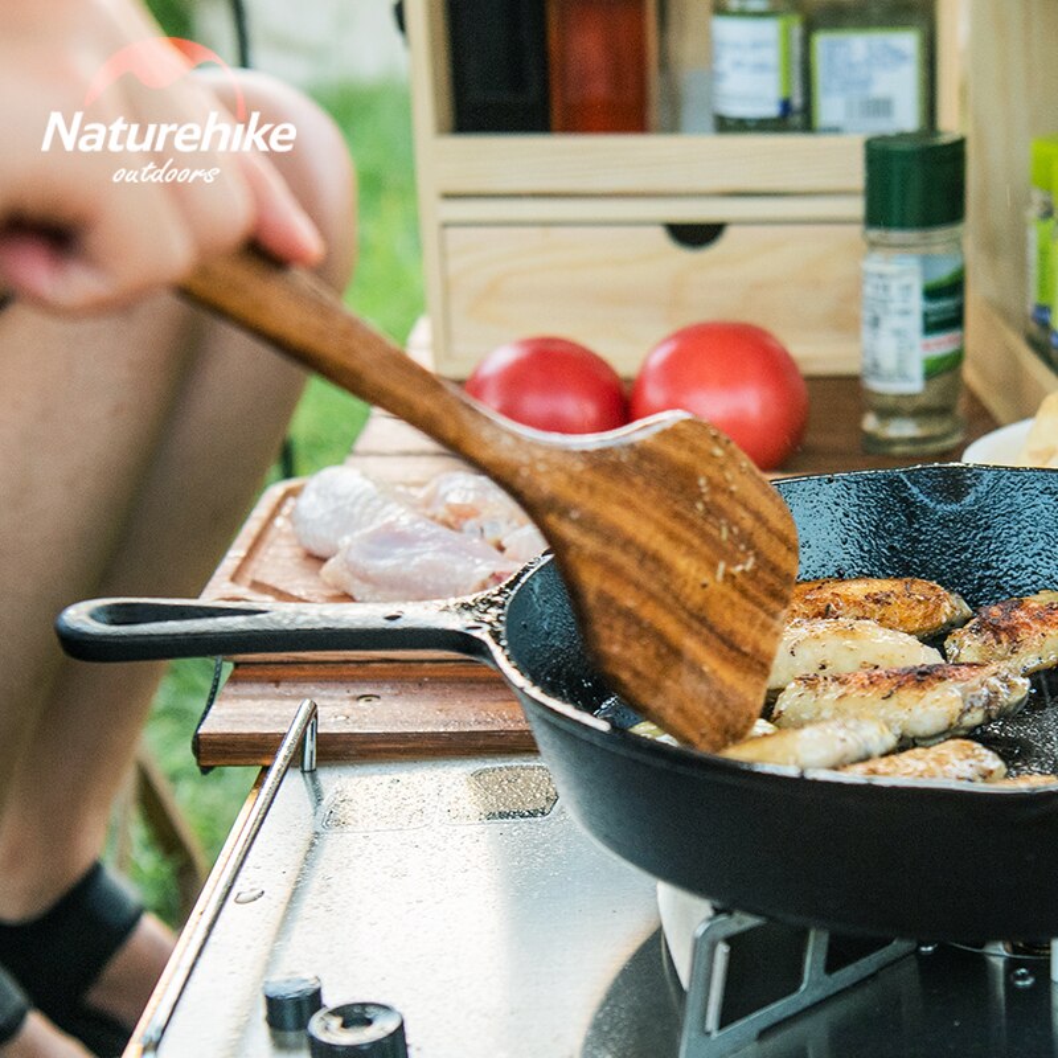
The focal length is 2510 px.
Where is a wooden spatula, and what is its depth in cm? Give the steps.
Location: (597, 511)
Endpoints: (232, 257), (771, 648)
Apparent span = sqrt((771 - 232)**2 + (648 - 257)**2) = 666 px
Real span ~ 20.1 cm
Distance from the camera = focal length * real span / apparent span = 2510 * 20.1 / 666 = 75.8 cm
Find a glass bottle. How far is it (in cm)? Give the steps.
Location: (913, 294)
Endpoints: (910, 452), (918, 132)
Apparent span = sqrt((918 - 910)**2 + (452 - 132)**2) = 320 px
Real span ~ 14.1 cm
Distance from the camera = focal length * real span / apparent span = 2510 * 14.1 / 320 = 110.6 cm
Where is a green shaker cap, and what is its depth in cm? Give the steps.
Location: (915, 180)
Endpoints: (866, 203), (966, 158)
Apparent span = sqrt((966 - 866)**2 + (203 - 158)**2) = 110 px
Real span ~ 4.7 cm
Distance from the camera = focal length * real span / apparent span = 2510 * 4.7 / 110 = 107.2 cm
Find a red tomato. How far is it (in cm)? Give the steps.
Location: (729, 386)
Endpoints: (648, 353), (807, 419)
Apparent span = sqrt((807 - 648)**2 + (419 - 353)**2) = 172 px
Real span ~ 7.7 cm
Distance from the camera = focal length * real span / apparent span = 2510 * 7.7 / 172 = 112.4 cm
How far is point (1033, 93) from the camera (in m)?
1.190
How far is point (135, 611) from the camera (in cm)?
78.8
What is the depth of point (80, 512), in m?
1.014
